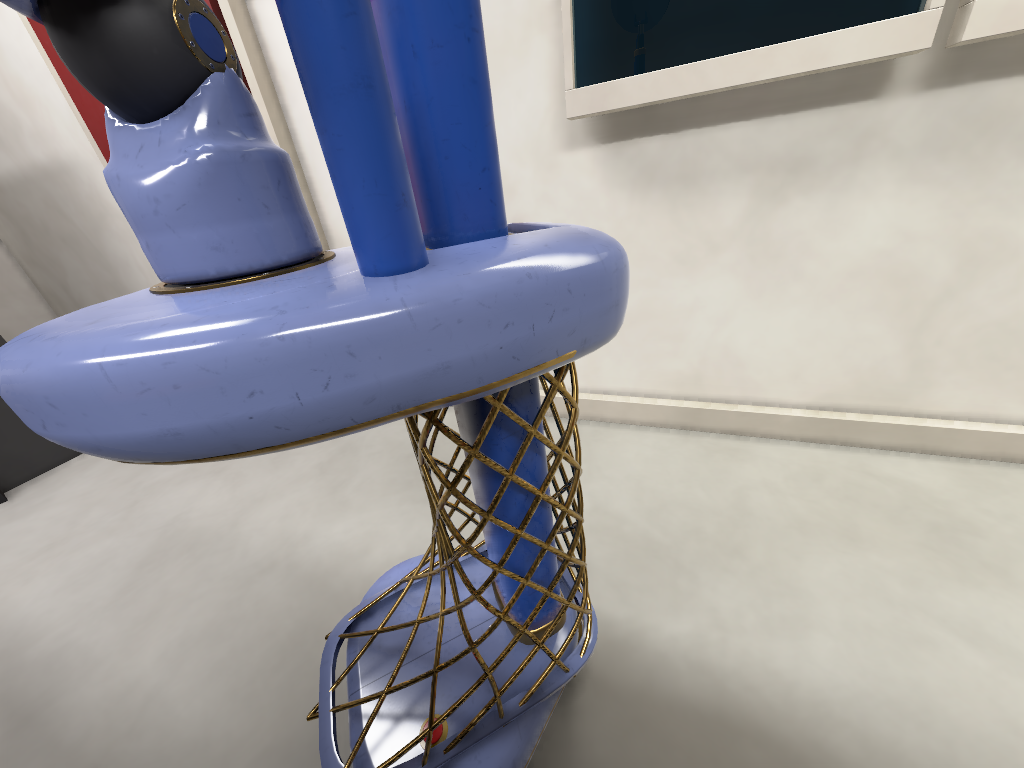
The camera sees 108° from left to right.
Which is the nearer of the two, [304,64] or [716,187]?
[304,64]

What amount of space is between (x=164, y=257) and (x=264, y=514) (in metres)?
1.509

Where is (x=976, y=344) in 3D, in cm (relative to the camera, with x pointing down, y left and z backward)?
(-12.4, -146.1, -117.4)

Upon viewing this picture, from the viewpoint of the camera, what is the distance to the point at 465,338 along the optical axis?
0.870 ft

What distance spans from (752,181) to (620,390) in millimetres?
881

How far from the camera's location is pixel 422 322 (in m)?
0.248

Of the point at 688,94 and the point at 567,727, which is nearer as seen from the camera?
the point at 567,727

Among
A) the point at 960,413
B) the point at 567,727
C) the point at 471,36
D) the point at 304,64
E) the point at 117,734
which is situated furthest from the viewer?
the point at 960,413

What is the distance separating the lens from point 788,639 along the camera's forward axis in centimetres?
89.0

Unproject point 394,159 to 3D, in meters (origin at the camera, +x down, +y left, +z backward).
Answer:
(-0.145, 0.076, -0.241)

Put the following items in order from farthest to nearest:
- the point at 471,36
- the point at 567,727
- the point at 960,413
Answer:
the point at 960,413 → the point at 567,727 → the point at 471,36

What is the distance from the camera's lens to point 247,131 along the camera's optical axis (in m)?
0.305

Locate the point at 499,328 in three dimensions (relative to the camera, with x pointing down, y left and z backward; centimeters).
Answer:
(-4.1, 0.9, -27.5)

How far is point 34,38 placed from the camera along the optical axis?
176.0 cm

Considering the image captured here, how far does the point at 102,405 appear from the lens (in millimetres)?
220

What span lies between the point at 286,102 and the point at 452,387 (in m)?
1.968

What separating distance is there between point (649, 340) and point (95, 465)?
2.852 metres

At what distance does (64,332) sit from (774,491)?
1621 millimetres

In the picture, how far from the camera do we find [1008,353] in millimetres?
1158

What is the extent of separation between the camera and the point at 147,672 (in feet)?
3.306

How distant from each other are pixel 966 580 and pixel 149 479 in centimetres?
302.0

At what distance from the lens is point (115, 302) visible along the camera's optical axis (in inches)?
12.32

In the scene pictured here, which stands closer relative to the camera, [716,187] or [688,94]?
[688,94]
